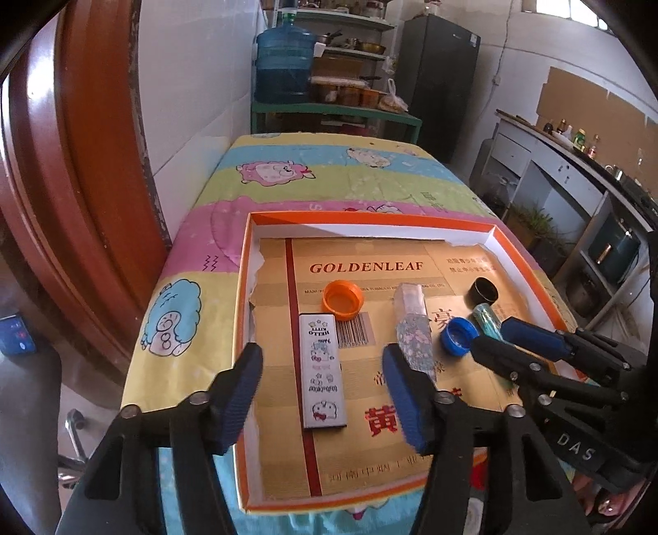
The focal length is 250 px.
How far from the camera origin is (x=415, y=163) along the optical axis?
48.5cm

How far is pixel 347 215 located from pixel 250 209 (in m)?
0.122

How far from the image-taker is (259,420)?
0.134 meters

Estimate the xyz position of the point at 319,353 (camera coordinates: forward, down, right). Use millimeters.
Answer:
(155, 45, -3)

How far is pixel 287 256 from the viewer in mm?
232

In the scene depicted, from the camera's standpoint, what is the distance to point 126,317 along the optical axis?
0.188 m

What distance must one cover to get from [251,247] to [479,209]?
38.5cm

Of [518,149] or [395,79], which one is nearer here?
[518,149]

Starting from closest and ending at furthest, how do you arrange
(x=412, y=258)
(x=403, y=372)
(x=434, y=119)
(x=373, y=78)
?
1. (x=403, y=372)
2. (x=412, y=258)
3. (x=373, y=78)
4. (x=434, y=119)

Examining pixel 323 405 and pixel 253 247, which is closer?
pixel 323 405

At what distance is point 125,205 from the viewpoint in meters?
0.151

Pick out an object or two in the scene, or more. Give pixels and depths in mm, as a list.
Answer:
- white Hello Kitty box (323,373): 147 mm

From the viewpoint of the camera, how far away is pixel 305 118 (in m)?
1.578

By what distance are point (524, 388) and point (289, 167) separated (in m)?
0.415

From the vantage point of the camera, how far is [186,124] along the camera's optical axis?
0.247m

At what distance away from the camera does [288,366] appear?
6.23 inches

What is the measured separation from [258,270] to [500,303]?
0.243 m

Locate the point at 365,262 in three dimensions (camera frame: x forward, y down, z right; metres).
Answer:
(0.237, -0.018, 0.038)
